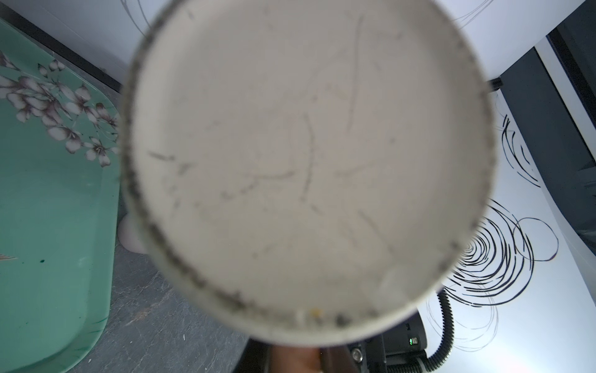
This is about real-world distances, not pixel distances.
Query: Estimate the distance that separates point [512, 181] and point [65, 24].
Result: 1.067 metres
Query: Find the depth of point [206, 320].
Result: 0.409 metres
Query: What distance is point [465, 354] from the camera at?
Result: 0.604 metres
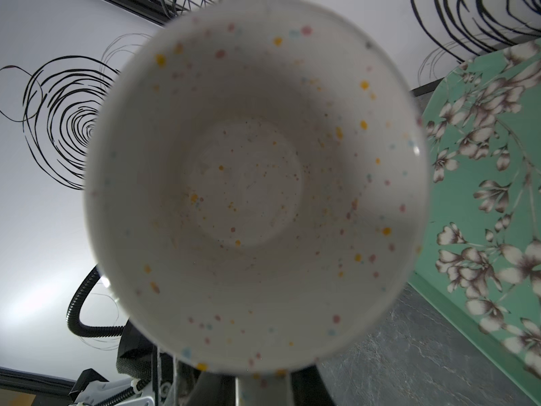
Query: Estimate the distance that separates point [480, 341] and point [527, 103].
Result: 0.255 metres
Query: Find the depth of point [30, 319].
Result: 0.618 metres
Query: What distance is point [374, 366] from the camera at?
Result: 0.368 metres
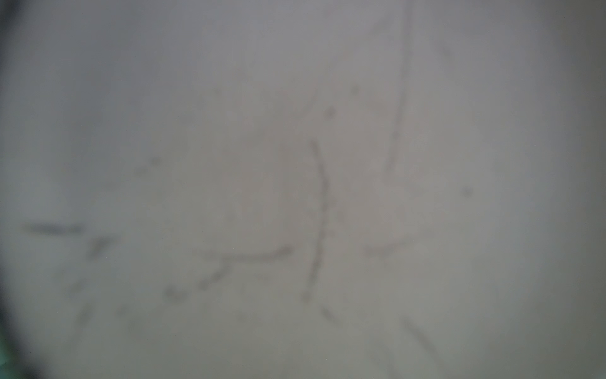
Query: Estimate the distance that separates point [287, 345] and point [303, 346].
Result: 0.003 metres
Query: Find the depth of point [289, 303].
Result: 0.035 metres
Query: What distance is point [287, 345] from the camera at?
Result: 0.040 metres
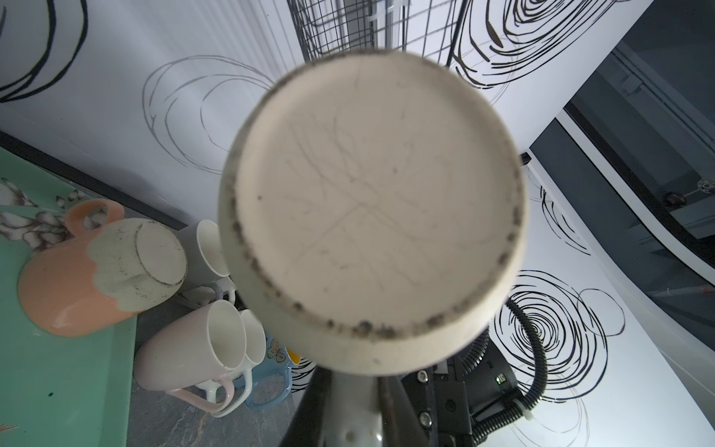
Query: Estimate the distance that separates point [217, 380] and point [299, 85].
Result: 0.343 metres
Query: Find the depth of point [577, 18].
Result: 0.435 metres
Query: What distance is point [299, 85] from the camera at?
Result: 0.064 metres
